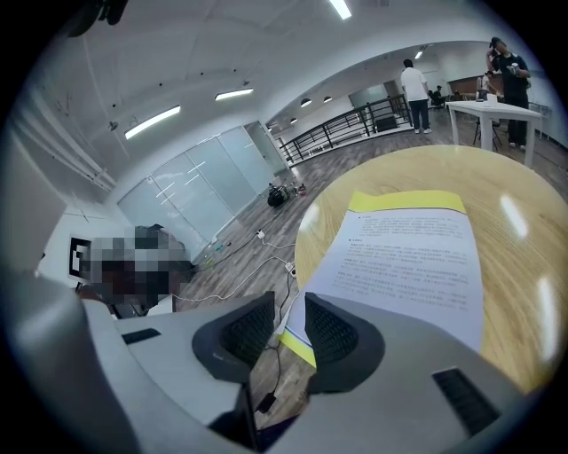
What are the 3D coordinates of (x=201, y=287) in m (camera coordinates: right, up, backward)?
(-1.373, -0.928, -1.853)

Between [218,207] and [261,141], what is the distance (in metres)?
3.140

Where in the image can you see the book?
(409, 257)

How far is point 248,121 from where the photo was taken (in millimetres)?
3978

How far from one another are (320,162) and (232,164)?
2.679 metres

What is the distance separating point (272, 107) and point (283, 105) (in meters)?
0.446

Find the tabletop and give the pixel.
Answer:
(516, 177)

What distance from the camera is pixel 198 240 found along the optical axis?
126.46 inches

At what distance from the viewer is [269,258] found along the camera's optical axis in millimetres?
1520

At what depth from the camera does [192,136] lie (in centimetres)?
289.4

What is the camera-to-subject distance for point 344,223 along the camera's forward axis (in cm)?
22.4

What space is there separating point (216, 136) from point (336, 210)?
4.752m

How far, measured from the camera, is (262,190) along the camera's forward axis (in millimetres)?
4572

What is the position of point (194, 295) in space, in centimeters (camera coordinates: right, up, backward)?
(-147.6, -104.9, -177.3)

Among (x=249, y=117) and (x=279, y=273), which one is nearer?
(x=279, y=273)

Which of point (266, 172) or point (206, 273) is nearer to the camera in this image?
point (206, 273)

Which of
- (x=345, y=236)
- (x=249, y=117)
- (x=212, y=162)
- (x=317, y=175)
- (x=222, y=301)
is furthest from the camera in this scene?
(x=249, y=117)

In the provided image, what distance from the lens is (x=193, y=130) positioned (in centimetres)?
288.6

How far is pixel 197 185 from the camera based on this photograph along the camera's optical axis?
3.146 meters
